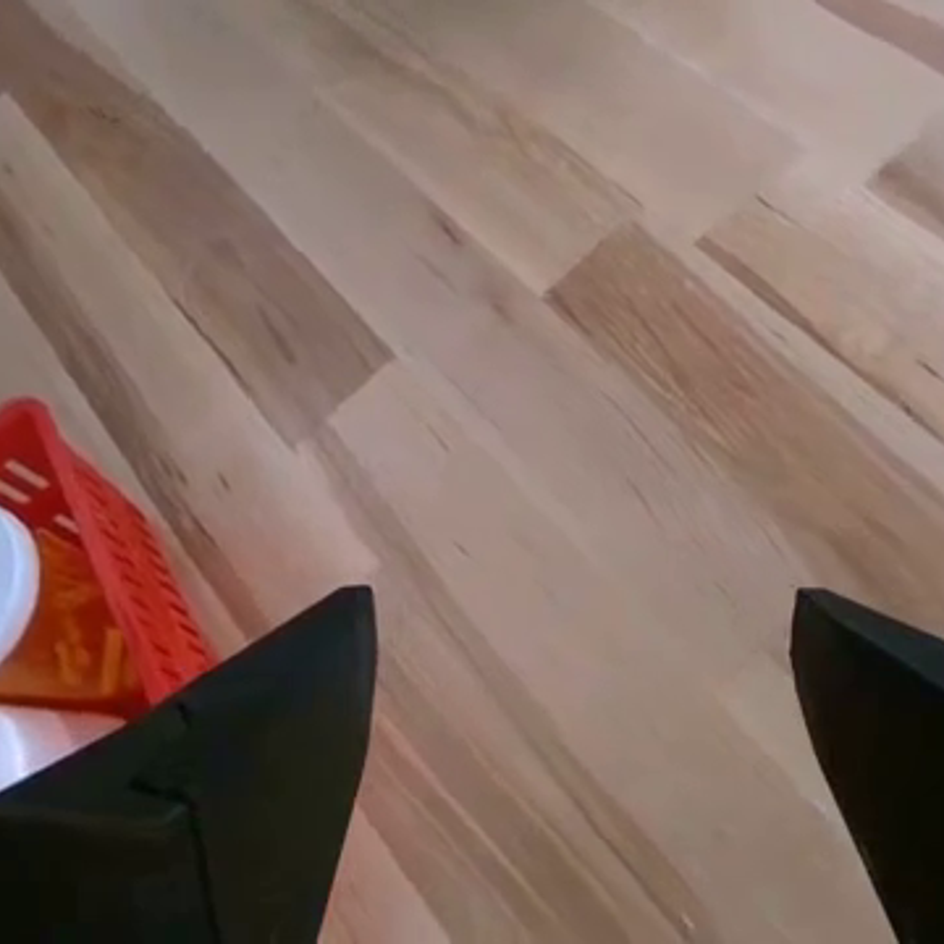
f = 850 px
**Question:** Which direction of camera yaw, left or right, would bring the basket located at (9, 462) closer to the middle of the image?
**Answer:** Left.

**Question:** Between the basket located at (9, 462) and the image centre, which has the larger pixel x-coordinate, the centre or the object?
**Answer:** The centre.

